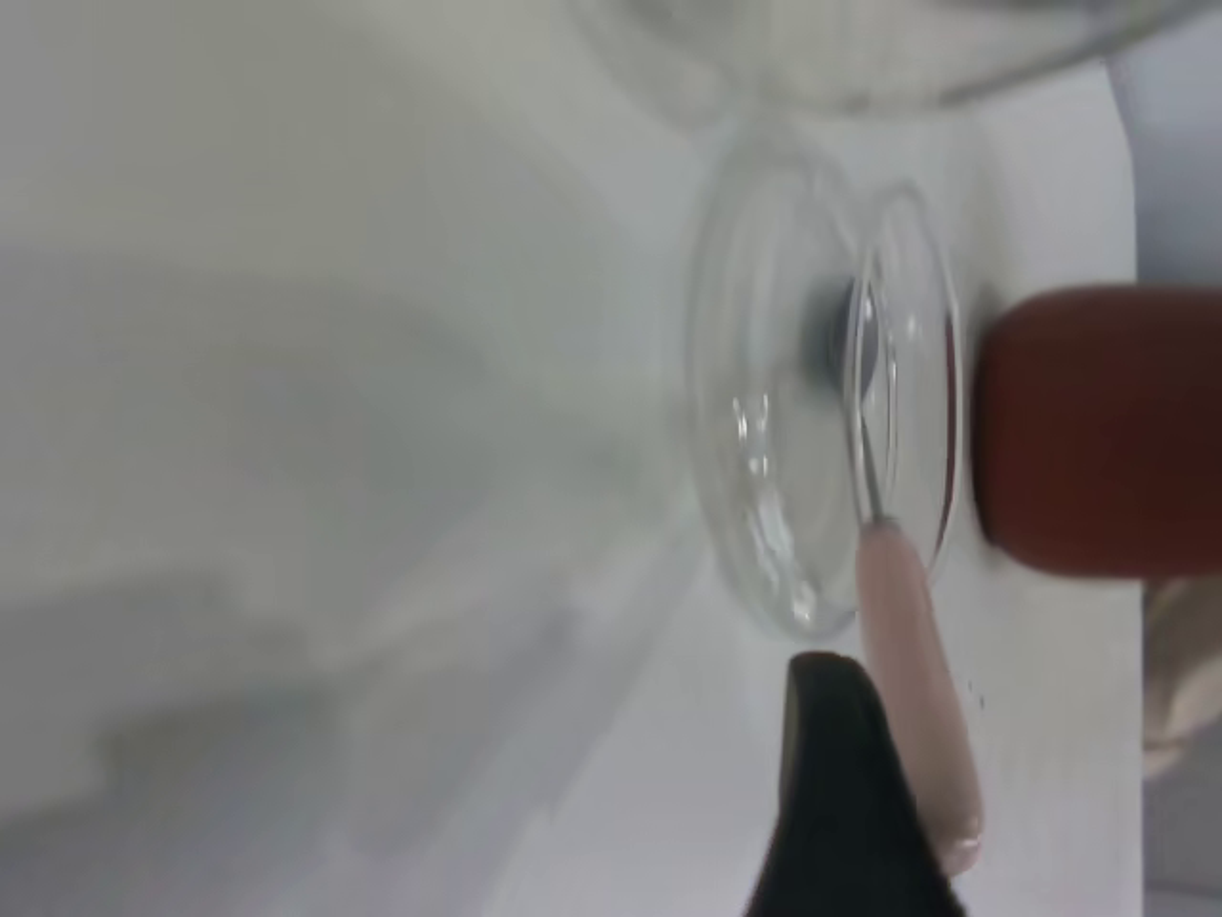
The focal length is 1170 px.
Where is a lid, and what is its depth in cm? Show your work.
Pixel: (791, 234)
Opposite edges: (823, 157), (823, 635)
Apparent span = 635 - 157 = 478 px
Physical span ~ 10.2 cm
Depth = focal length * physical span / apparent span = 1170 * 10.2 / 478 = 25.0 cm
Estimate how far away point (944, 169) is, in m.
0.341
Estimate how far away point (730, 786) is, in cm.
21.0
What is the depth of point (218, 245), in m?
0.110
